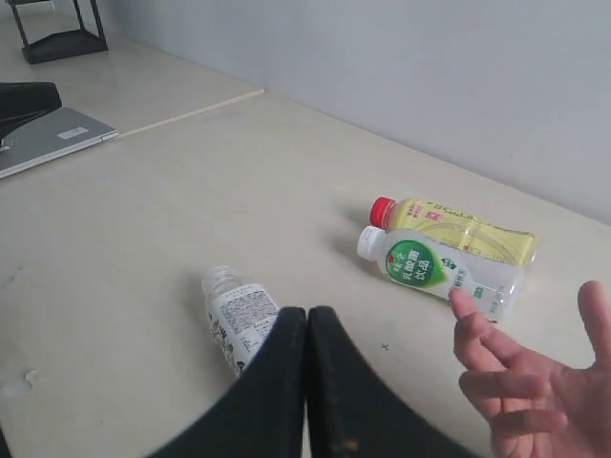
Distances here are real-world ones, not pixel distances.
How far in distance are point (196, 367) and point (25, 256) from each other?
0.316 metres

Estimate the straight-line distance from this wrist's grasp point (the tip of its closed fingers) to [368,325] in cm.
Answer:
40.9

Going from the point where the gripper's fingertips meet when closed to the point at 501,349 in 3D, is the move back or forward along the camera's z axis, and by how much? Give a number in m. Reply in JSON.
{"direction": "forward", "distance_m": 0.192}

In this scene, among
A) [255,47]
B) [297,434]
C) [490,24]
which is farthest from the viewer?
[255,47]

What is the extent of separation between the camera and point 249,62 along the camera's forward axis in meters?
1.121

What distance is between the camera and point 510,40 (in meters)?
0.667

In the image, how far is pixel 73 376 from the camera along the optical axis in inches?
18.34

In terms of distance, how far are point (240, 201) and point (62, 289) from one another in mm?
269

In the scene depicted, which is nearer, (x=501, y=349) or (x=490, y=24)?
(x=501, y=349)

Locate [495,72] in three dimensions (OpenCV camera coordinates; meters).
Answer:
(0.284, -0.205, 0.703)

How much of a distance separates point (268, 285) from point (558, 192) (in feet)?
1.529

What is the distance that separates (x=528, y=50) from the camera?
656 millimetres

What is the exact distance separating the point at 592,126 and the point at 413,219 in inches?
11.31

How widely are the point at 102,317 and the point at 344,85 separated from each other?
626 mm

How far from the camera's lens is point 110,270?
597 millimetres

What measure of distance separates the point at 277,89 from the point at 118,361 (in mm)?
761

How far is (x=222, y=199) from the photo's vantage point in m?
0.731

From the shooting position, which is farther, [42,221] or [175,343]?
[42,221]

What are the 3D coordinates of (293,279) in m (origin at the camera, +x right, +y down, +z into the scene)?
(-0.013, 0.085, 0.578)

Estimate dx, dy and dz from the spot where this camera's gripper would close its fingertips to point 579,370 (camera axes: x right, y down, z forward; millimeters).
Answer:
(177, 70, 188)

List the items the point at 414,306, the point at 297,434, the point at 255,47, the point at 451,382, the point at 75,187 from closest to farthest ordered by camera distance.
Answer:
the point at 297,434 → the point at 451,382 → the point at 414,306 → the point at 75,187 → the point at 255,47

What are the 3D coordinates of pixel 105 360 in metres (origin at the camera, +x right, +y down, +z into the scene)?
(-0.201, 0.152, 0.481)

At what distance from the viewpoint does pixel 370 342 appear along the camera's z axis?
49.3 cm

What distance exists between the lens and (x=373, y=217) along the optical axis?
2.075ft

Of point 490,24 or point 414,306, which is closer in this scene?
point 414,306

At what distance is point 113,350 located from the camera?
1.612 ft

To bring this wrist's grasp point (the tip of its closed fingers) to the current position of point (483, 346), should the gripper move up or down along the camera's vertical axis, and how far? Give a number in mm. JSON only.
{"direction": "down", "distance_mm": 57}
